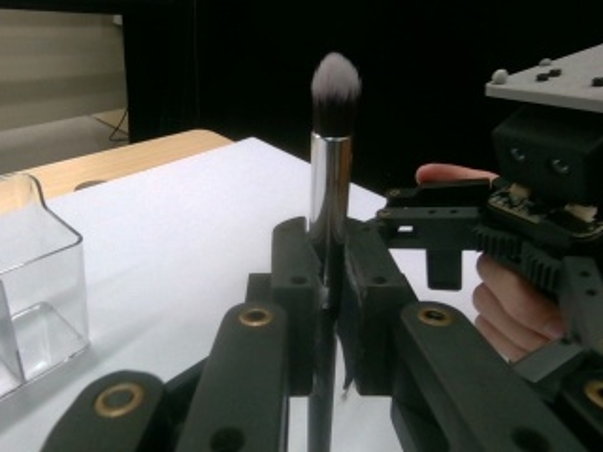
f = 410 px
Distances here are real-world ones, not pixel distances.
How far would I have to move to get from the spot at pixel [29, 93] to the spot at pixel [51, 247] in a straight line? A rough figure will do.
5 ft

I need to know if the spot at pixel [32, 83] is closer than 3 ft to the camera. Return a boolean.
false

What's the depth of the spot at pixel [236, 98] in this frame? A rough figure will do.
4 ft

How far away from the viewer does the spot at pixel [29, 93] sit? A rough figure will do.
5 ft

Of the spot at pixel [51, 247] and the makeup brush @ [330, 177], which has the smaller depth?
the makeup brush @ [330, 177]

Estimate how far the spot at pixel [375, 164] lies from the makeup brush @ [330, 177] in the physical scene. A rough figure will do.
3 ft

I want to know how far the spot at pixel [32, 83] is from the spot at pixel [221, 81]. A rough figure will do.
2 ft

